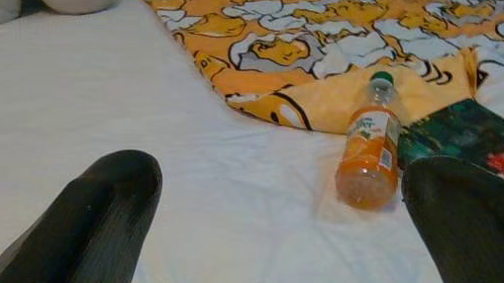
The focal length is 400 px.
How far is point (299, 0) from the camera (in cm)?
99.4
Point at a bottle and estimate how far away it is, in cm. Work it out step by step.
Pixel: (370, 144)
Endpoints: (347, 140), (398, 142)
Size in pixels = √((398 - 347)² + (142 - 140)²) = 51 px
Actual size ≈ 4.9 cm
Distance = focal length × actual size / size in pixels = 400 × 4.9 / 51 = 38.4 cm
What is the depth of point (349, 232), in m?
0.35
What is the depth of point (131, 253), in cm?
8.6
